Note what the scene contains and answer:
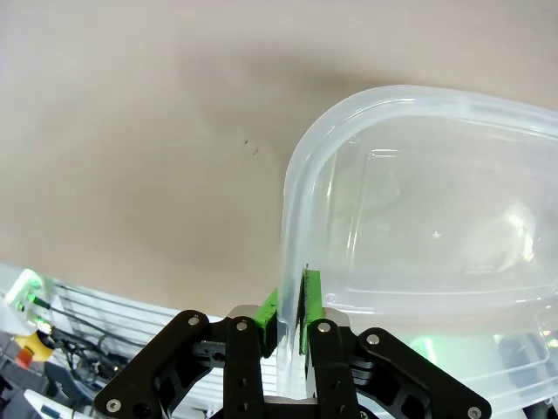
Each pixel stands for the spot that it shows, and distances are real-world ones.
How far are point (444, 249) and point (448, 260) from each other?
1.3 cm

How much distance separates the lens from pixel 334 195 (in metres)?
0.20

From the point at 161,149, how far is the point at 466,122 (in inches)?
7.79

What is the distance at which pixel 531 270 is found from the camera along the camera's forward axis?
0.22 metres

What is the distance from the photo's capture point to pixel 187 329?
0.347 feet

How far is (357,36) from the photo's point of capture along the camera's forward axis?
0.16 meters

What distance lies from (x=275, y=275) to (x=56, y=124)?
205mm

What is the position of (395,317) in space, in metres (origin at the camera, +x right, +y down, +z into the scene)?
(0.097, 0.086, 0.243)

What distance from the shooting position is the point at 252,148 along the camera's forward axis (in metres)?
0.19

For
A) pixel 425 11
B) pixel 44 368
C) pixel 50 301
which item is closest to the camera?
pixel 425 11

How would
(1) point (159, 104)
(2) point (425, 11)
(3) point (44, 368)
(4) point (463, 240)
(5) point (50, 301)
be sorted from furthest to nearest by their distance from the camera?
1. (3) point (44, 368)
2. (5) point (50, 301)
3. (4) point (463, 240)
4. (1) point (159, 104)
5. (2) point (425, 11)

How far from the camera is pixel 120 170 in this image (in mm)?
203

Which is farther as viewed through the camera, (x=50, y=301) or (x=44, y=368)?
(x=44, y=368)

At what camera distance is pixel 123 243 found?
233mm

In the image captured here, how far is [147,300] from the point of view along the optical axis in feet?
0.86

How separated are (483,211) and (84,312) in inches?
23.93

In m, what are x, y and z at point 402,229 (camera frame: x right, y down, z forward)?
(0.085, 0.010, 0.206)

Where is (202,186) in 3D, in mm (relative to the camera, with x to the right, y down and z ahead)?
(-51, -18, 206)

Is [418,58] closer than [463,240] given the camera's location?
Yes

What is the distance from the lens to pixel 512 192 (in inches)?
7.40

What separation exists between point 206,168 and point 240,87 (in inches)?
2.21

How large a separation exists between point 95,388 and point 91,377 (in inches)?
1.61

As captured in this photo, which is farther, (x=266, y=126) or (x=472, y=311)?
(x=472, y=311)
